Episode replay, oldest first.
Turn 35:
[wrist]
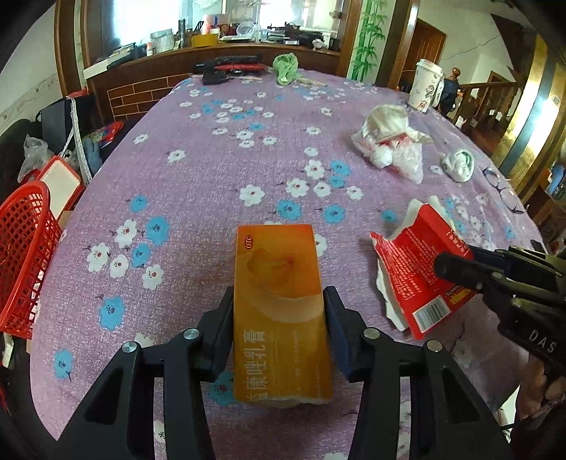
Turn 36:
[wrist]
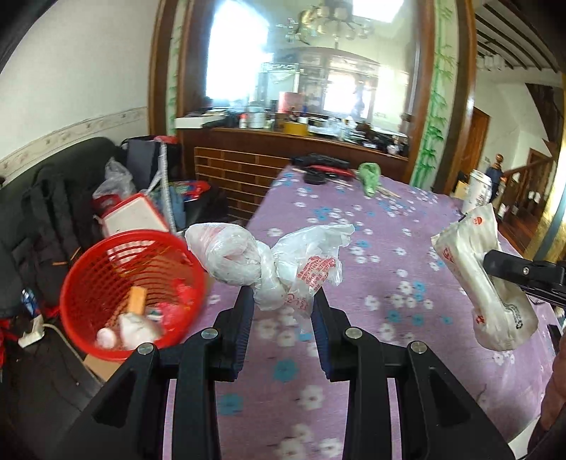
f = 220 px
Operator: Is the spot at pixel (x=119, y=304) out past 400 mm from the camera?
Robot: No.
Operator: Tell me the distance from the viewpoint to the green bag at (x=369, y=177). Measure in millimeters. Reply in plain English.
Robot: The green bag at (x=369, y=177) lies at roughly 638 mm from the camera.
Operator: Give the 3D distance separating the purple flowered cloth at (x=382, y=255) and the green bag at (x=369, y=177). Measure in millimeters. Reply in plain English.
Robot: The estimated distance from the green bag at (x=369, y=177) to the purple flowered cloth at (x=382, y=255) is 364 mm.
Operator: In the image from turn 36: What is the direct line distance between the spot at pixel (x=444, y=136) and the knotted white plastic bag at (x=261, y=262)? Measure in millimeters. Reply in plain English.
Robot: The actual distance between the spot at pixel (x=444, y=136) and the knotted white plastic bag at (x=261, y=262) is close to 1257 mm.
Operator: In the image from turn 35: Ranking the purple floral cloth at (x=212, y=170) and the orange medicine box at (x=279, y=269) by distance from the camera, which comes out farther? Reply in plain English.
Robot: Of the two, the purple floral cloth at (x=212, y=170) and the orange medicine box at (x=279, y=269), the farther is the purple floral cloth.
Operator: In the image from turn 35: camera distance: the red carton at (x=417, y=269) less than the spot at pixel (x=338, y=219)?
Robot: Yes.
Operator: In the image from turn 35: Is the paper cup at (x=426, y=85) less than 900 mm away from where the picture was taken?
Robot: Yes.
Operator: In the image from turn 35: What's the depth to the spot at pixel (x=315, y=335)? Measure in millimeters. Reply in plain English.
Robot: The camera sees the spot at pixel (x=315, y=335) at a depth of 94 mm.
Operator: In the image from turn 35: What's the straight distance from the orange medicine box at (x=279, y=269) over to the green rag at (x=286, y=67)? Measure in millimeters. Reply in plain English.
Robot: A straight line from the orange medicine box at (x=279, y=269) to the green rag at (x=286, y=67) would be 566 mm long.
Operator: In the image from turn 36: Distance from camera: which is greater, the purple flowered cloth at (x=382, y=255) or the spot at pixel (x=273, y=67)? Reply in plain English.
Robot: Of the purple flowered cloth at (x=382, y=255) and the spot at pixel (x=273, y=67), the more distant from the viewpoint is the spot at pixel (x=273, y=67).
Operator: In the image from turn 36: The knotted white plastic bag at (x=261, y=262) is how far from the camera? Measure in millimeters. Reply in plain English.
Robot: The distance between the lens and the knotted white plastic bag at (x=261, y=262) is 114 mm.
